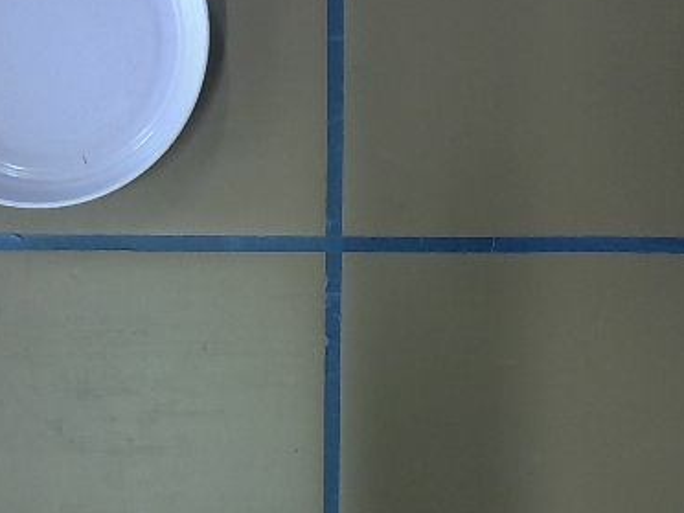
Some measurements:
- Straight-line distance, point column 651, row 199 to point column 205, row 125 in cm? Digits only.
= 27.6
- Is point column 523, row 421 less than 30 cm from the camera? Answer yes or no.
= no
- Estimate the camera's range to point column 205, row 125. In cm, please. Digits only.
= 51.5
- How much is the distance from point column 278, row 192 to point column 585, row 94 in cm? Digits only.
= 19.5
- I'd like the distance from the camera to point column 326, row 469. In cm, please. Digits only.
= 52.7
